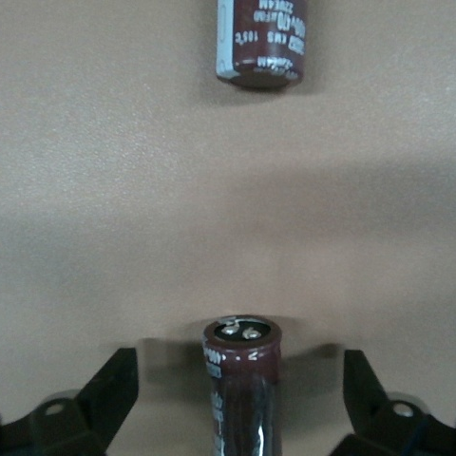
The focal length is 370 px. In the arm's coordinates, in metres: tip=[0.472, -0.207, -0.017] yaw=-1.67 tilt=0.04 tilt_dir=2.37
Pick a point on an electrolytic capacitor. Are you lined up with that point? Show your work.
Electrolytic capacitor: pixel (242, 351)
Going straight down, the gripper lands at: (240, 371)
Error right in the picture ≈ 0.005 m
Error up in the picture ≈ 0.027 m
Picture right, in the arm's axes = (cos(yaw), sin(yaw)) = (cos(-1.67), sin(-1.67)) = (-0.099, -0.995)
Picture up, in the arm's axes = (-sin(yaw), cos(yaw)) = (0.995, -0.099)
Move = error right × picture right + error up × picture up = 0.005 × (-0.099, -0.995) + 0.027 × (0.995, -0.099) = (0.026, -0.008) m
New position = tip + move = (0.472, -0.207) + (0.026, -0.008) = (0.498, -0.215) m
Length of the move = √(0.026² + (-0.008)²) = 0.027 m
Lined up (within 0.02 m)? 0.027 ≥ 0.02, so no
